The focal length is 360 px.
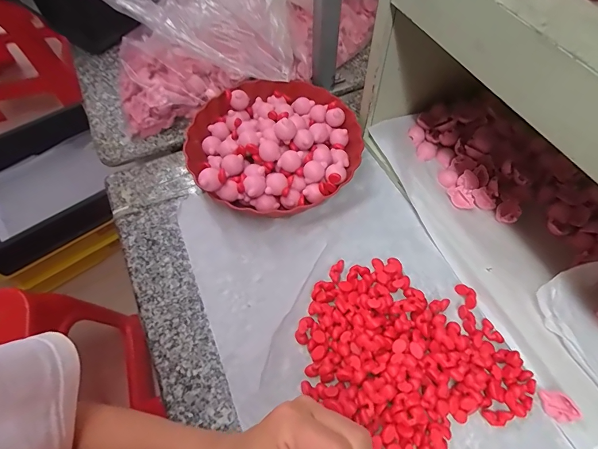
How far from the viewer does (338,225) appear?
483 mm

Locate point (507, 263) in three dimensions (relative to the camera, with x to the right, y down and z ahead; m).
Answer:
(0.263, 0.048, 0.438)

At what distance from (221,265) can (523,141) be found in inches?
18.20

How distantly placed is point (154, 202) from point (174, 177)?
4.8 cm

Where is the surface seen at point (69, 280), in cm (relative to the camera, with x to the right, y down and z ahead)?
(-75.6, 18.2, 124.1)

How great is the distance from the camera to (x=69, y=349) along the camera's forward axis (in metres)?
0.311

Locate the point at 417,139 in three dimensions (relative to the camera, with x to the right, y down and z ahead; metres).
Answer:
(0.182, -0.130, 0.533)

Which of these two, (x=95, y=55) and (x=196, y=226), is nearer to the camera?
(x=196, y=226)

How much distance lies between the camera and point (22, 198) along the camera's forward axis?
1.324 metres

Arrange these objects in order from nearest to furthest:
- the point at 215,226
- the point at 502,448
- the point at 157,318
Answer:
the point at 502,448
the point at 157,318
the point at 215,226

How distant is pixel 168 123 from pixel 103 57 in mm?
226

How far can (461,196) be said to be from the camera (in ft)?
1.589

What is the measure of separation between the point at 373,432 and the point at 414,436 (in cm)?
4.0

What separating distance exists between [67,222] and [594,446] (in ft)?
4.046

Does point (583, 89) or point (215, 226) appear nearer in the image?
point (583, 89)

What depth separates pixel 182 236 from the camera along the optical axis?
1.608 ft

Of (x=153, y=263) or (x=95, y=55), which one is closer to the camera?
(x=153, y=263)

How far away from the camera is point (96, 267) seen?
1264 mm

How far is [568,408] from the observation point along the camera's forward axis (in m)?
0.368

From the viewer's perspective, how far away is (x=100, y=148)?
0.564 metres

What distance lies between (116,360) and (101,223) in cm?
41.7

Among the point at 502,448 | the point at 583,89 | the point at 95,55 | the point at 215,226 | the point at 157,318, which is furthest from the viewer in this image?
the point at 95,55

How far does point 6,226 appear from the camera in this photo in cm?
128.8
